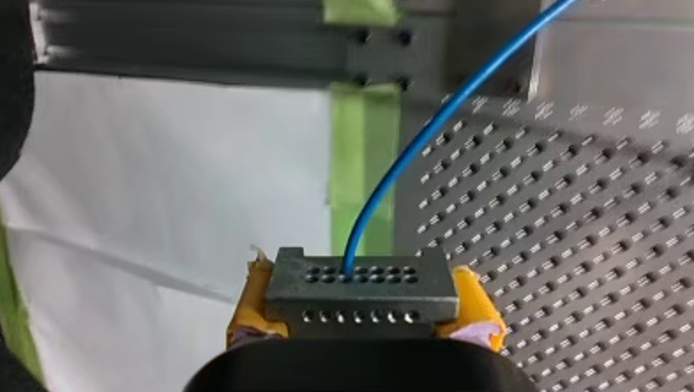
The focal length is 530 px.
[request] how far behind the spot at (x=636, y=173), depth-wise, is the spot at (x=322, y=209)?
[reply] 8.6 centimeters
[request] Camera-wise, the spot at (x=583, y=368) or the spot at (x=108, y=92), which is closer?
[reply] the spot at (x=583, y=368)
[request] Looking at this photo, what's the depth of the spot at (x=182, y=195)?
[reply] 46.4 centimeters
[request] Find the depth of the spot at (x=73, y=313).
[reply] 57.8 centimeters
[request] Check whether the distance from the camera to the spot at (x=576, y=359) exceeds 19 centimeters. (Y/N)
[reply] Y
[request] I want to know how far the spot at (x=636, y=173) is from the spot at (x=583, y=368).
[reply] 14.9 centimeters
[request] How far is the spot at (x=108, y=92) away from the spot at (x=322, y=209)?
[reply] 21.0 centimeters
